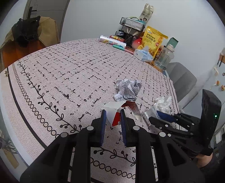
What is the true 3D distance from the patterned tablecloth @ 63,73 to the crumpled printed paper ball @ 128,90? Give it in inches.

7.2 in

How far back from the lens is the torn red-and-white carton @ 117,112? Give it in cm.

11.8 cm

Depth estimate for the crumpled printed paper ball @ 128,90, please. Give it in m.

0.190 m

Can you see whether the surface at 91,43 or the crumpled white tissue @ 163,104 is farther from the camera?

the surface at 91,43

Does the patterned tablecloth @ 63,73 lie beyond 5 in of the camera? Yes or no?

yes

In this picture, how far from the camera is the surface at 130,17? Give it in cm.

70.7 cm

